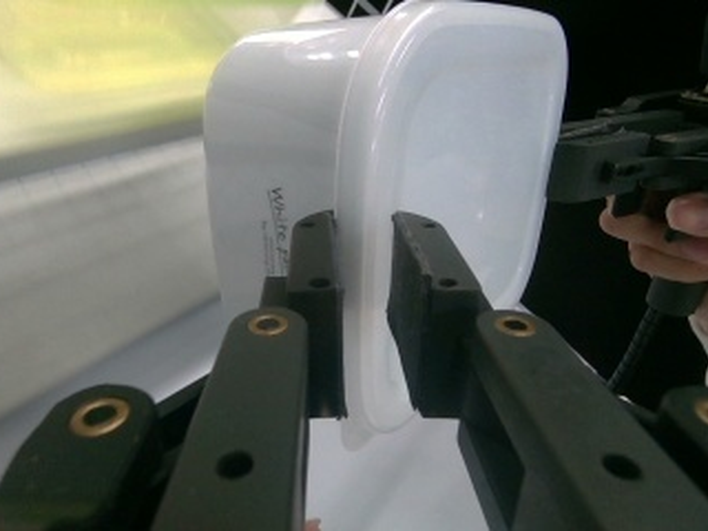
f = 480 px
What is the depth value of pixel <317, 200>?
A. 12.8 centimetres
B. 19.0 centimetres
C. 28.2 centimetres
A
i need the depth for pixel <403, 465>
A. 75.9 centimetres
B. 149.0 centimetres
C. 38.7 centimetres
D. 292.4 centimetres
C
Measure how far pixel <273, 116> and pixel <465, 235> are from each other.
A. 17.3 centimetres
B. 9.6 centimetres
B
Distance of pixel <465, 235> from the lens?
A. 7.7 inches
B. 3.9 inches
A
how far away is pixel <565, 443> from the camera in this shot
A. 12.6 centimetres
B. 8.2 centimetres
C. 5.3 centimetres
C
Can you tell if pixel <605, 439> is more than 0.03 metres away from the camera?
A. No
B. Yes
B
